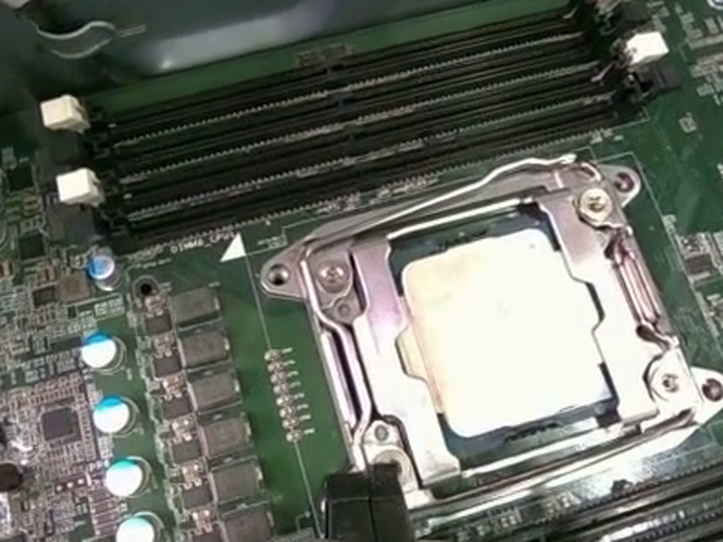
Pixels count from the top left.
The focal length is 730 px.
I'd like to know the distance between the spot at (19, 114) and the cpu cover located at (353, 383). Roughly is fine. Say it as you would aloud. eleven centimetres
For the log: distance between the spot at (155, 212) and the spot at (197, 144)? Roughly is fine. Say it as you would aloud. two centimetres
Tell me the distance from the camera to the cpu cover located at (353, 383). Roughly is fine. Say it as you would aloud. seventeen centimetres
